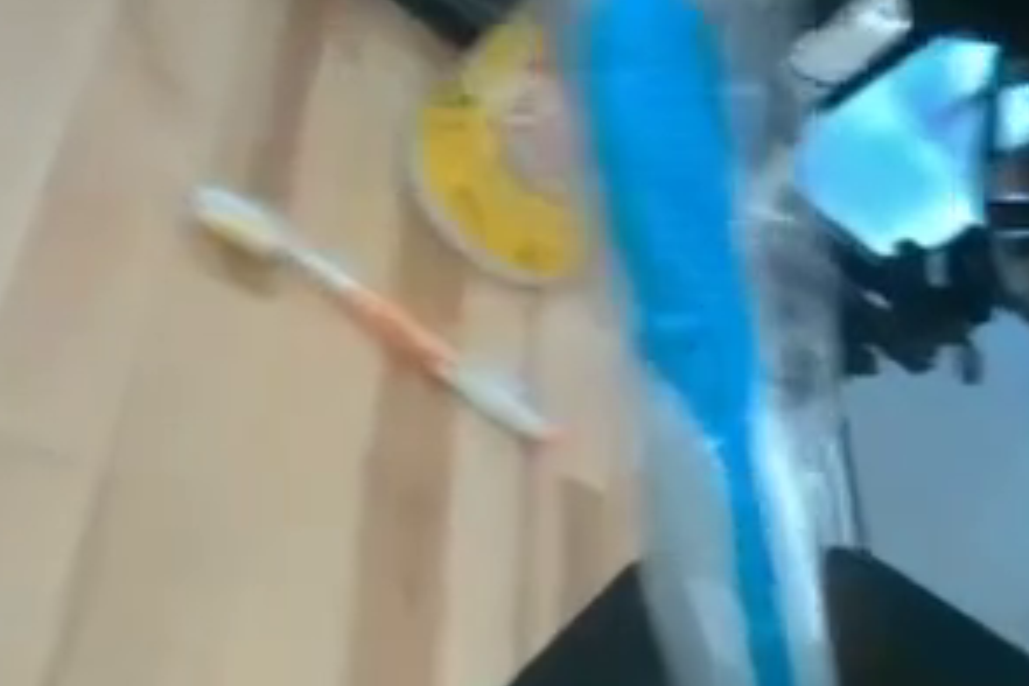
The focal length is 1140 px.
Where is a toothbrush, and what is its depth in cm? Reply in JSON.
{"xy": [239, 218], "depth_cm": 43.0}
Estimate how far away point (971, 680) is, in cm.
7.7
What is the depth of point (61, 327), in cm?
36.5
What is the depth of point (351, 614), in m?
0.400
